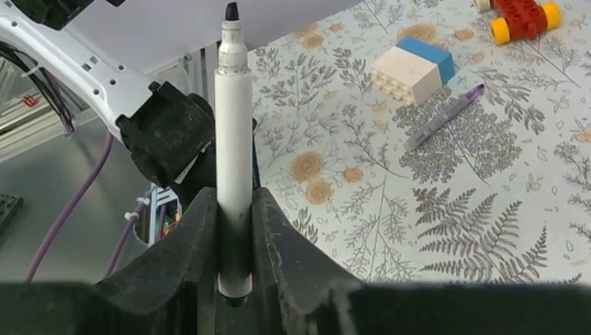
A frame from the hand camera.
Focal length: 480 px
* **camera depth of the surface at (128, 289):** 7 cm
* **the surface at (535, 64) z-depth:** 51 cm
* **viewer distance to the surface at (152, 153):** 44 cm
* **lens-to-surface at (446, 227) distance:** 44 cm
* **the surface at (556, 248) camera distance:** 40 cm
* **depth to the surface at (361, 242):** 46 cm
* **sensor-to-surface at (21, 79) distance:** 96 cm
